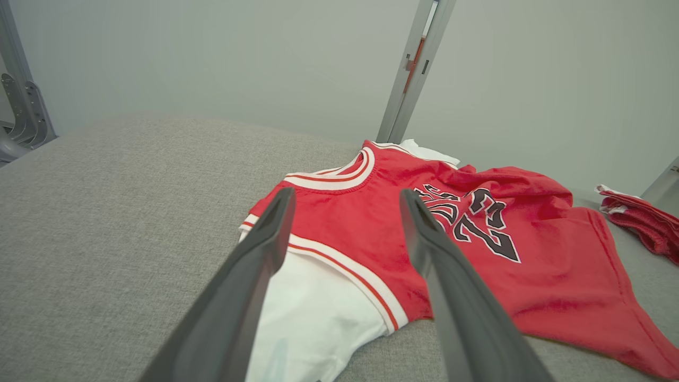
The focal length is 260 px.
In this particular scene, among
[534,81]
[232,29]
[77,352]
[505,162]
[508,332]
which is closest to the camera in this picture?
[508,332]

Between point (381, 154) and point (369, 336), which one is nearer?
point (369, 336)

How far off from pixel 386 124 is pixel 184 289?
66.5cm

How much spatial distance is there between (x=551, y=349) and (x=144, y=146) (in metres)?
0.466

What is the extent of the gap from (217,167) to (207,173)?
16 millimetres

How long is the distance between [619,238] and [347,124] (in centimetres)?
60.5

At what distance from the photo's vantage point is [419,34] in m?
0.621

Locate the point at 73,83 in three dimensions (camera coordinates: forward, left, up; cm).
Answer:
(66.6, 72.8, 27.2)

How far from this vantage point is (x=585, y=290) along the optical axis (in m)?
0.251

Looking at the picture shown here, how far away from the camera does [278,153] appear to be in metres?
0.359

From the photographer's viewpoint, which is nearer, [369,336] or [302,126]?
[369,336]

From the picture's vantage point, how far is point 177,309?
16.9cm

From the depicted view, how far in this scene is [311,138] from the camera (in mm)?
438

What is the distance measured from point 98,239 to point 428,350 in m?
0.267

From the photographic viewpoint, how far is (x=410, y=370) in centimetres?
17.2

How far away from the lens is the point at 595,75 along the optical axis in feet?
2.191

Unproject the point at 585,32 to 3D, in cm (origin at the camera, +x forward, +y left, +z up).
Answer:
(61.2, -62.3, 38.0)

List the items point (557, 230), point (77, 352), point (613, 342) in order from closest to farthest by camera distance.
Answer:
point (77, 352) → point (613, 342) → point (557, 230)

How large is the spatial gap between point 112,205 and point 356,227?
223 mm

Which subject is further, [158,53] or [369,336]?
[158,53]

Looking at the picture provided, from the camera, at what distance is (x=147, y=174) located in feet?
0.879

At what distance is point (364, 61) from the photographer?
0.652m

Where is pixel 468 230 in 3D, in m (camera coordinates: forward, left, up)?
(0.297, -0.151, -0.056)
